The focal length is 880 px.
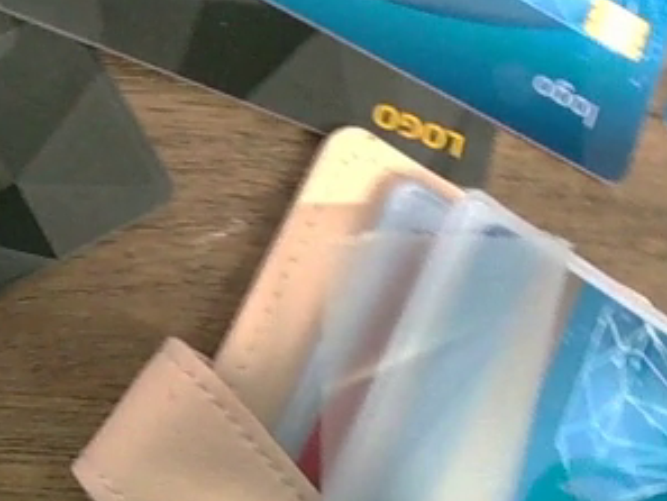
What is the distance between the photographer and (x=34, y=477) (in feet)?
0.38

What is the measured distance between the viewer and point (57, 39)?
0.13m

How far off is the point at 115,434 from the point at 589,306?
0.07 meters

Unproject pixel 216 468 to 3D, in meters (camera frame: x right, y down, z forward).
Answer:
(-0.015, 0.027, 0.109)

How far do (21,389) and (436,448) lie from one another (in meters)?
0.06

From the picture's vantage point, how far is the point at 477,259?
123mm

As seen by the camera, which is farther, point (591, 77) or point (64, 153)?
point (591, 77)

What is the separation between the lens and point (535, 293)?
0.13m

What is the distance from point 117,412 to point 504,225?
5.9cm

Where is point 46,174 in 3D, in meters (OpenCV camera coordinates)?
(-0.041, -0.011, 0.122)

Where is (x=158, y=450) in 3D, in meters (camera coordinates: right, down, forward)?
(-0.022, 0.025, 0.108)

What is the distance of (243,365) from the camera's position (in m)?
0.12

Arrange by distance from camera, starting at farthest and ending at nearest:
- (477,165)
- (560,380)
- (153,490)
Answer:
(477,165), (560,380), (153,490)

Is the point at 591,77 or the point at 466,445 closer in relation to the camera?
the point at 466,445

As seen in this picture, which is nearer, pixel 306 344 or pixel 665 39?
pixel 306 344

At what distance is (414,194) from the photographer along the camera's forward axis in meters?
0.13

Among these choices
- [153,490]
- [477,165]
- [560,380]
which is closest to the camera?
[153,490]

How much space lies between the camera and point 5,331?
0.12m

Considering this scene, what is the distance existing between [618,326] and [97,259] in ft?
0.25

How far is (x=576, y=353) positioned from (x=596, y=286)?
0.01 meters

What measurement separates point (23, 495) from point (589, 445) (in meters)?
0.08

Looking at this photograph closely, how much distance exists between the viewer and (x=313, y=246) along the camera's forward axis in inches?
5.09

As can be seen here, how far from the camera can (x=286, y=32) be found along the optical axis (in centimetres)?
13.9
